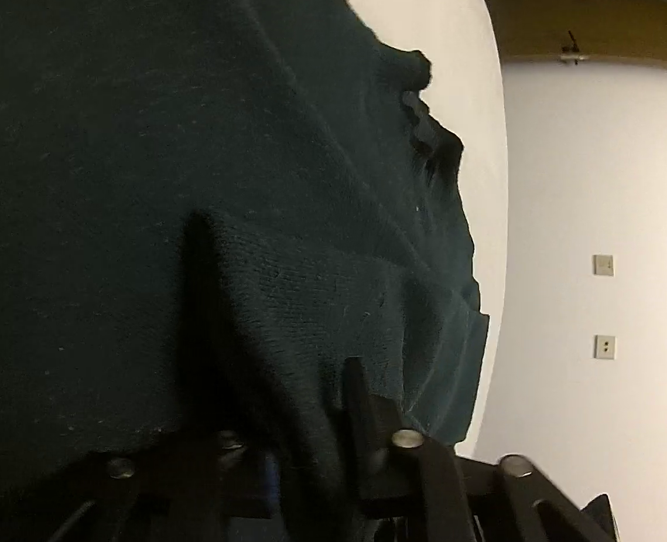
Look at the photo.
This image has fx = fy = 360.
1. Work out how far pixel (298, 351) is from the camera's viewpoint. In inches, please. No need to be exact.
4 in
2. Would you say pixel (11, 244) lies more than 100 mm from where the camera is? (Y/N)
N
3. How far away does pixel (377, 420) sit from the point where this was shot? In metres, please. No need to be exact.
0.08 m
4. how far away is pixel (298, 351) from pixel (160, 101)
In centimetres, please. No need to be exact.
8 cm
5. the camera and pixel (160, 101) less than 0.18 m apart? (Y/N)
Y
